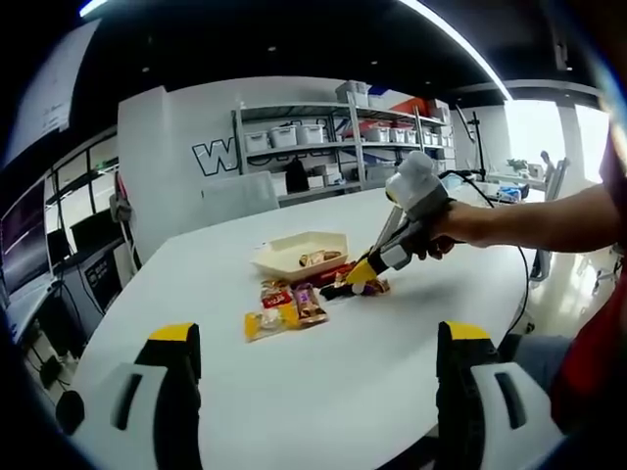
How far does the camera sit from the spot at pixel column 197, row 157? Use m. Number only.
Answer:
2.217
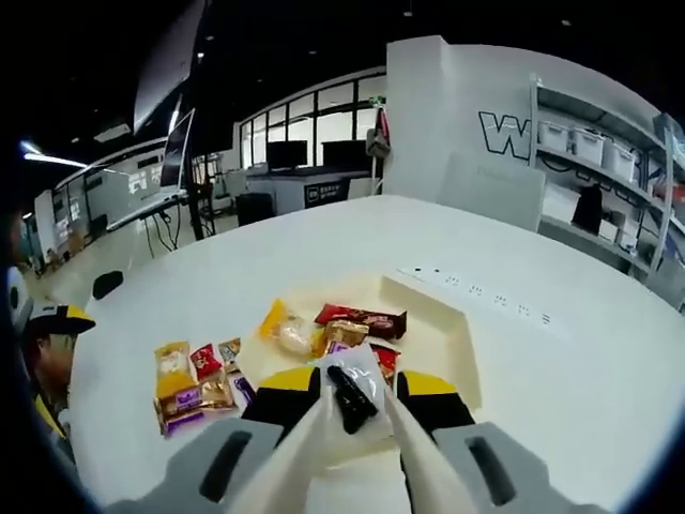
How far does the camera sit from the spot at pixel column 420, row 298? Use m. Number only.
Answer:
0.249
